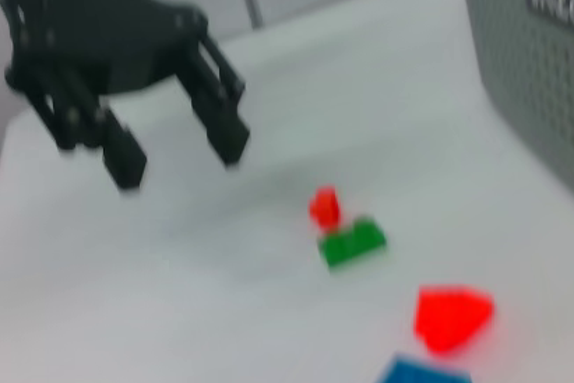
Q: teleop here, will the small red block at (x=453, y=313) fit between the pads at 7 centimetres open? (Y/N)
A: Y.
Q: What distance separates the small red block at (x=453, y=313) from the camera? Roughly is fine. Spell it out.
A: Thirty-five centimetres.
